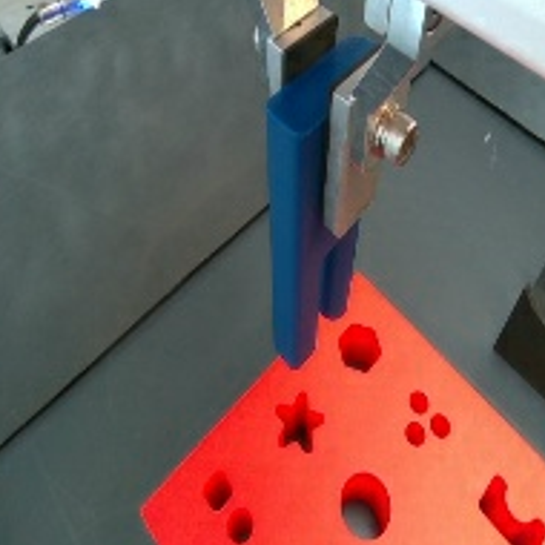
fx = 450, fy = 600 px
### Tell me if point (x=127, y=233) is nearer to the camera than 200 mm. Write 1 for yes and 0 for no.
0

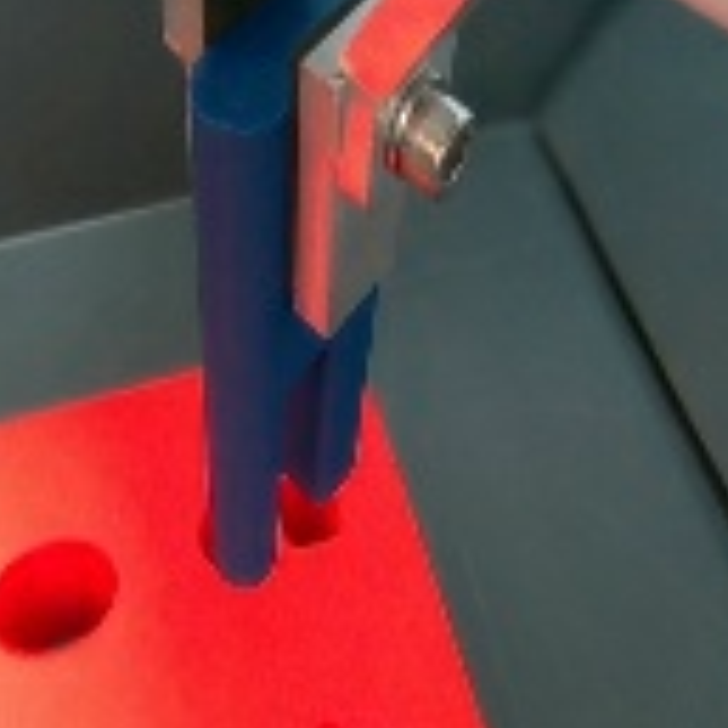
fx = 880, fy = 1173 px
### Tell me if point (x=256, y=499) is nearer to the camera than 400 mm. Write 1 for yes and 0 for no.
1

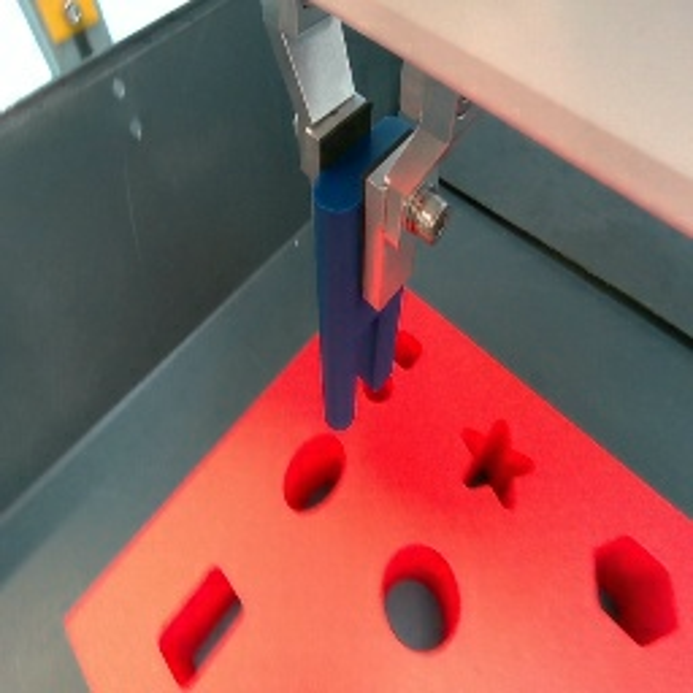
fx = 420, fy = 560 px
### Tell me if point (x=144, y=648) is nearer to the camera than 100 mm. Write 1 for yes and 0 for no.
0

